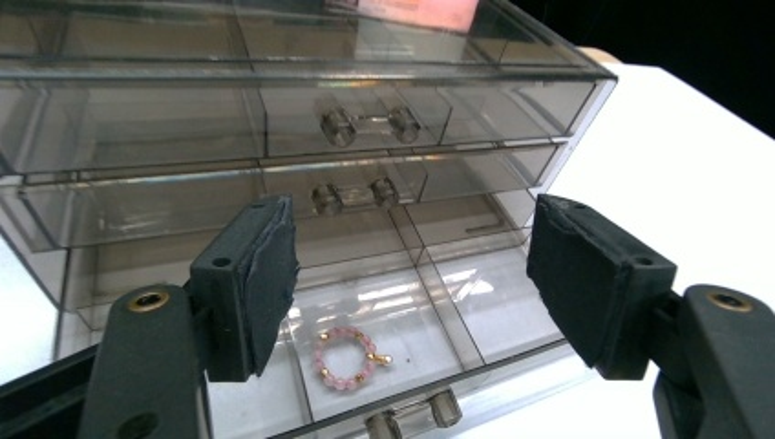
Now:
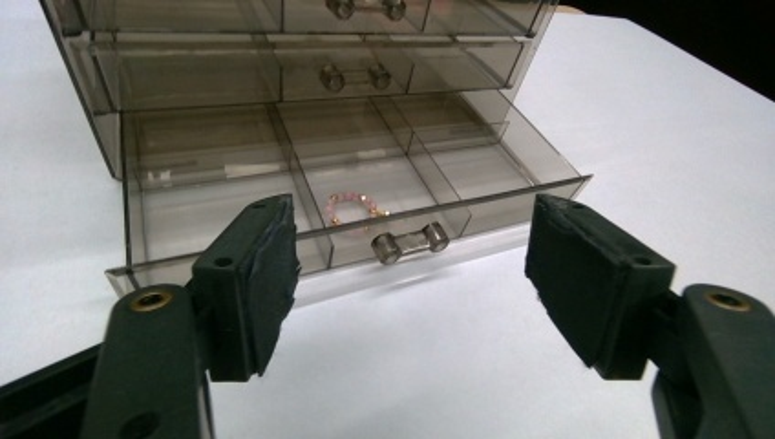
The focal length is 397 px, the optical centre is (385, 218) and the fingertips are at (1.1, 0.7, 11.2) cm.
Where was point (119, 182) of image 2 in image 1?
[58, 307]
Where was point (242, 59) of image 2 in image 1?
[218, 185]
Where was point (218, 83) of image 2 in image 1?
[190, 211]
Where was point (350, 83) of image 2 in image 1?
[350, 202]
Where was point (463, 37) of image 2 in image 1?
[486, 144]
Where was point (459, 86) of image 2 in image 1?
[480, 190]
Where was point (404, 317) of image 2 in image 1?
out of view
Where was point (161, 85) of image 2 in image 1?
[119, 218]
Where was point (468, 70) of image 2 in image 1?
[492, 172]
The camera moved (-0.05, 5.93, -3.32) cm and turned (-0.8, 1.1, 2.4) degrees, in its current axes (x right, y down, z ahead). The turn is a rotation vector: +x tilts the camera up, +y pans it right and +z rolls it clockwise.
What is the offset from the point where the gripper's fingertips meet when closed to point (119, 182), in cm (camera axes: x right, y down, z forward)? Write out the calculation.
Same point in image 1: (58, 307)
Lens distortion: small
Corrected for the turn = (58, 307) rotated by (0.8, -1.1, -2.4) degrees = (50, 317)
Disparity in y = 317 - 182 = 135 px
Pixels from centre = 317 - 218 = 99 px
Depth = (focal length * move down - pixels from centre * move ahead) / disparity = (397 * 5.93 - 99 * (-3.32)) / 135 = (2354.21 - (-328.68)) / 135 = 2682.89 / 135 = 19.9 cm
Right of the camera ~ -13.5 cm
Down from the camera ~ -1.9 cm
From the fingertips = (right, down, depth) - fingertips = (-13.5, -1.9, 19.9) - (1.1, 0.7, 11.2) = (-14.6, -2.6, 8.7) cm
Between the fingers? no
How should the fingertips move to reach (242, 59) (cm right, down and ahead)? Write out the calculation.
Same point in image 1: (218, 185)
Lens distortion: small
Corrected for the turn = (218, 185) rotated by (0.8, -1.1, -2.4) degrees = (207, 186)
Disparity in y = 186 - 59 = 127 px
Pixels from centre = 186 - 218 = -32 px
Depth = (focal length * move down - pixels from centre * move ahead) / disparity = (397 * 5.93 - (-32) * (-3.32)) / 127 = (2354.21 - 106.24) / 127 = 2247.97 / 127 = 17.7 cm
Right of the camera = (x - centre x) * depth / focal length = (242 - 385) * 17.7 / 397 = -6.4 cm
Down from the camera = (y - centre y) * depth / focal length = (59 - 218) * 17.7 / 397 = -7.1 cm
From the fingertips = (right, down, depth) - fingertips = (-6.4, -7.1, 17.7) - (1.1, 0.7, 11.2) = (-7.5, -7.8, 6.5) cm
Between the fingers? no
